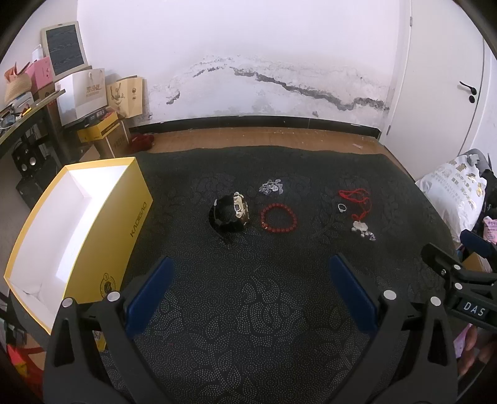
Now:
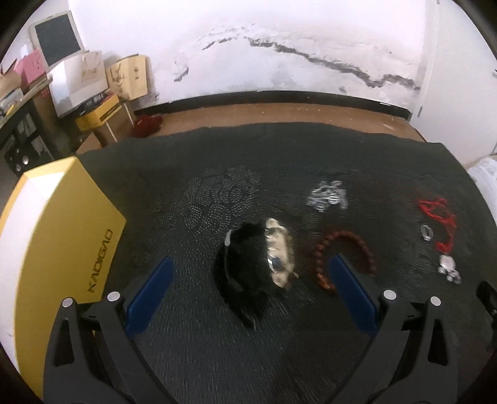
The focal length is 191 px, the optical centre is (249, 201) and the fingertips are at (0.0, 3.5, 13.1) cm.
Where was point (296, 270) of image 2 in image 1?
[250, 220]
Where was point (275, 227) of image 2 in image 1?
[238, 195]
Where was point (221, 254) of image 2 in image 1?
[211, 211]
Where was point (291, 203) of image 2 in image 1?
[250, 191]
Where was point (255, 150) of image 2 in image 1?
[232, 163]
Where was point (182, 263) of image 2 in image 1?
[190, 220]
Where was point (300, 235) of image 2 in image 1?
[253, 206]
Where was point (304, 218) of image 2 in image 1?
[256, 198]
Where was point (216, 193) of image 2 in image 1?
[208, 186]
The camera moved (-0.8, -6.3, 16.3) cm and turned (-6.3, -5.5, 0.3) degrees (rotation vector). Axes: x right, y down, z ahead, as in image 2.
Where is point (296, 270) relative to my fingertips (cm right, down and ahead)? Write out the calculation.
Match in image 1: (250, 220)
Lens distortion: small
Corrected for the turn = (250, 220) rotated by (6.3, 5.5, -0.3) degrees = (268, 199)
Shift in y = 199 − 270 = -71 px
Pixels from centre = 199 − 201 = -2 px
Depth = (focal length × move down − pixels from centre × move ahead) / shift = (191 × (-6.3) − (-2) × 16.3) / (-71) = (-1203.3 − (-32.6)) / (-71) = -1170.7 / (-71) = 16.5 cm
Right of the camera ≈ 4.4 cm
Down from the camera ≈ 6.4 cm
Offset = (right, down, depth) − fingertips = (4.4, 6.4, 16.5) − (0.0, 3.5, 13.1) = (4.4, 2.9, 3.4) cm
Between the fingers? no
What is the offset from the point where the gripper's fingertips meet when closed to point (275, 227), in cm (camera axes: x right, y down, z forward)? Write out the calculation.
Match in image 1: (238, 195)
Lens distortion: small
Corrected for the turn = (238, 195) rotated by (6.3, 5.5, -0.3) degrees = (256, 174)
Shift in y = 174 − 227 = -53 px
Pixels from centre = 174 − 201 = -27 px
Depth = (focal length × move down − pixels from centre × move ahead) / shift = (191 × (-6.3) − (-27) × 16.3) / (-53) = (-1203.3 − (-440.1)) / (-53) = -763.2 / (-53) = 14.4 cm
Right of the camera = (x − centre x) × depth / focal length = (275 − 249) × 14.4 / 191 = 2.0 cm
Down from the camera = (y − centre y) × depth / focal length = (227 − 201) × 14.4 / 191 = 2.0 cm
Offset = (right, down, depth) − fingertips = (2.0, 2.0, 14.4) − (0.0, 3.5, 13.1) = (2.0, -1.5, 1.3) cm
Between the fingers? no
